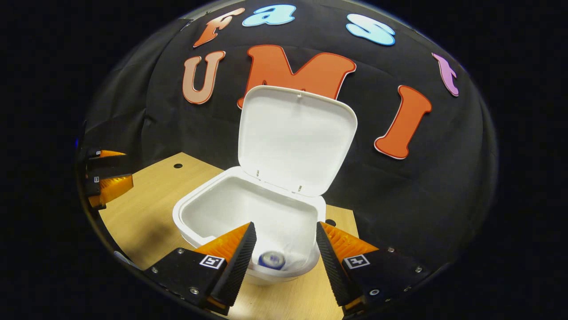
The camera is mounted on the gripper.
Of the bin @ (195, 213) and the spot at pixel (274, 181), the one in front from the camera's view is the bin @ (195, 213).
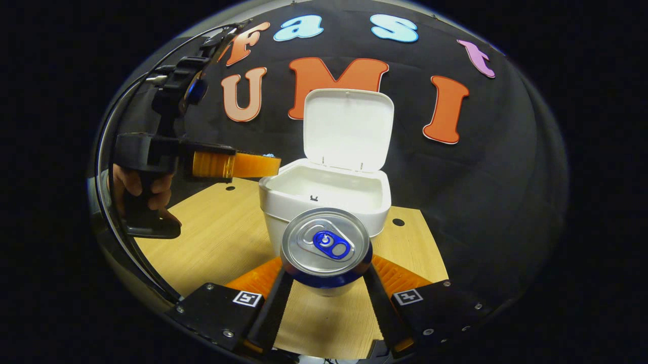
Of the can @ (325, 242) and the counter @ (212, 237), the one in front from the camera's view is the can.
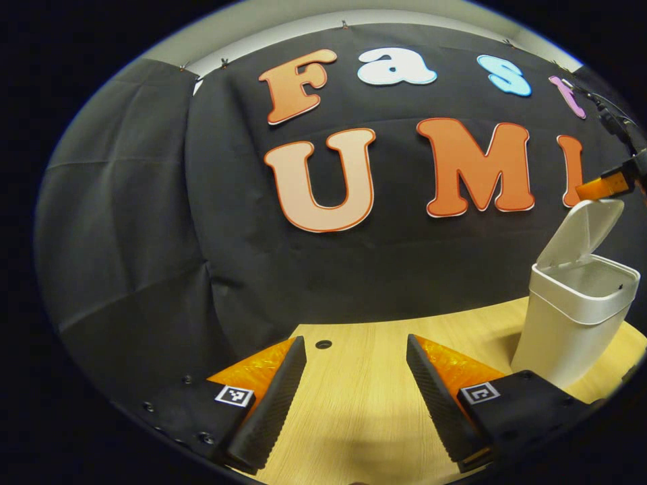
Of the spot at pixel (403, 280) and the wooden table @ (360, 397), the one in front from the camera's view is the wooden table @ (360, 397).
